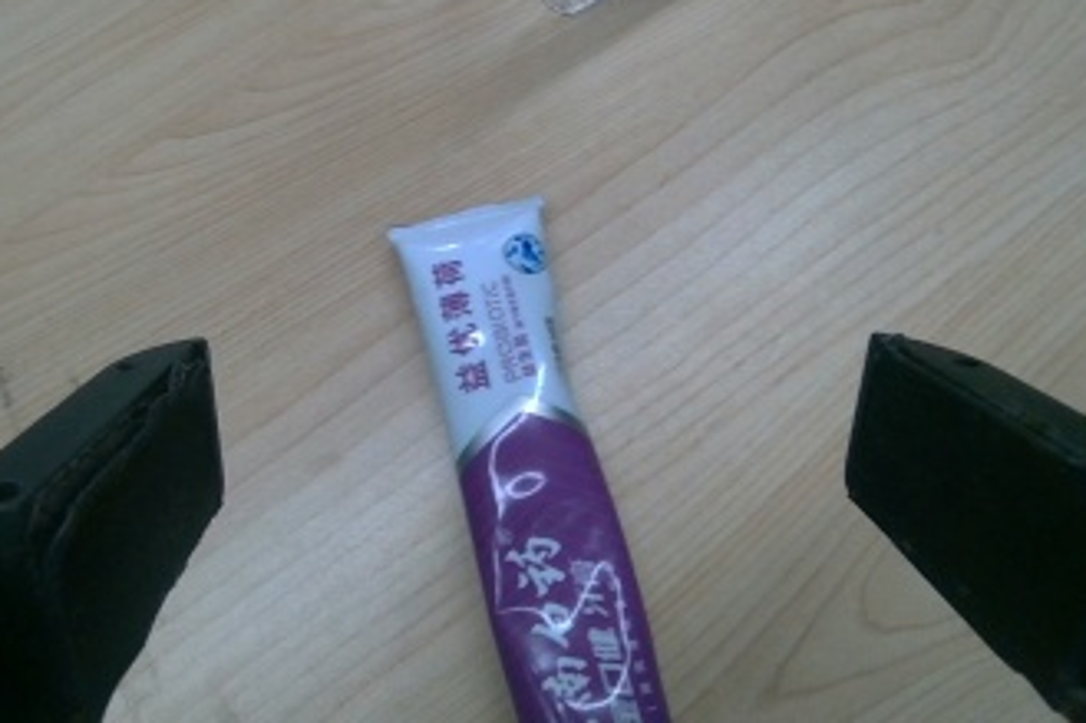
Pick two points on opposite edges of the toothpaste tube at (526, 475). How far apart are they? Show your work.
Physical size ≈ 3.4 cm
Edges: (462, 492), (596, 457)
Size in the image = √((596 - 462)² + (492 - 457)²) = 138 px
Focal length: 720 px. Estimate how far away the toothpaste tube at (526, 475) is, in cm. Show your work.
Depth = focal length × physical size / size in the image = 720 × 3.4 / 138 = 17.7 cm
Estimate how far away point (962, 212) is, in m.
0.202
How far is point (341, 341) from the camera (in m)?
0.210
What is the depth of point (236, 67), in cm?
24.7
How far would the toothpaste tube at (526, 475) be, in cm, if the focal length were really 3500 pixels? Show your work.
Depth = focal length × physical size / size in the image = 3500 × 3.4 / 138 = 86.2 cm
